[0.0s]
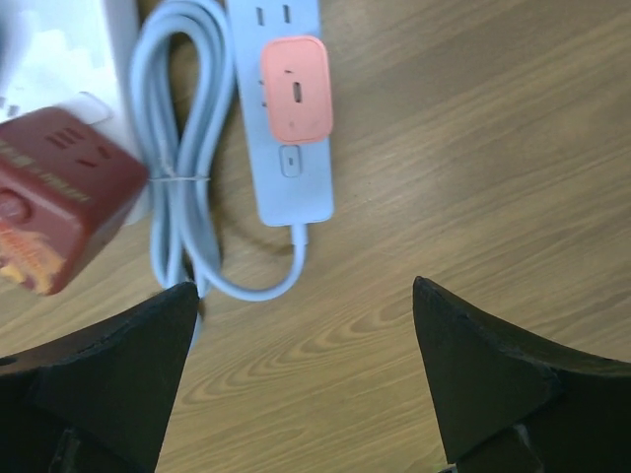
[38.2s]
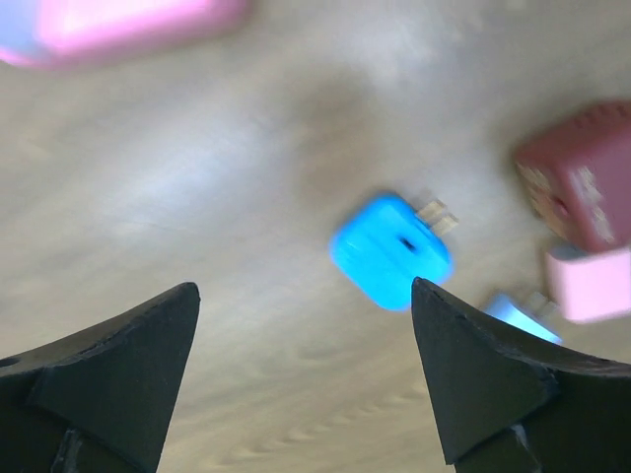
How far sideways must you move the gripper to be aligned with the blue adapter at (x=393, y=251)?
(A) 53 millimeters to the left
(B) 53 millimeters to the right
(B) 53 millimeters to the right
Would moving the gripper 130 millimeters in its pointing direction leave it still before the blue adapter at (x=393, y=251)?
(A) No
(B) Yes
(A) No
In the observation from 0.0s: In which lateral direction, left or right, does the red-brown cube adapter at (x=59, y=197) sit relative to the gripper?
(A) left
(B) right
(A) left
